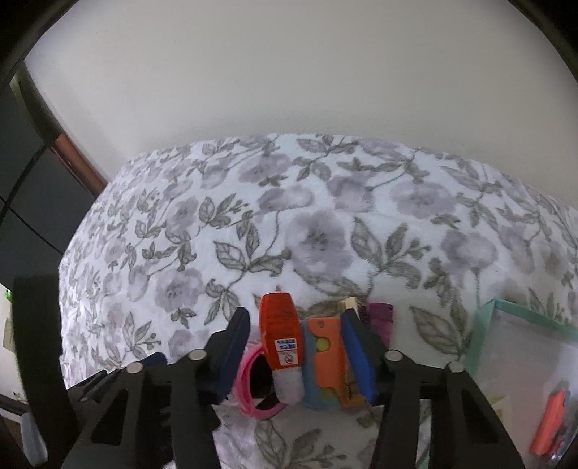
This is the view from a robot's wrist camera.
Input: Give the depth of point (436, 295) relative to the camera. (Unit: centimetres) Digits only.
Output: 15.7
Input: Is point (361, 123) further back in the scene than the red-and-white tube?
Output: Yes.
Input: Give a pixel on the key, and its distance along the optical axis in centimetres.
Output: Can't see any key.
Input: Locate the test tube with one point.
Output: Test tube not visible.
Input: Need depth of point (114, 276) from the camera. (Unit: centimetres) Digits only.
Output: 26.7
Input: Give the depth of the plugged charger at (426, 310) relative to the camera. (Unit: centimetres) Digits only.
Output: Not in this picture.
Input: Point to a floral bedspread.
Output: (325, 231)
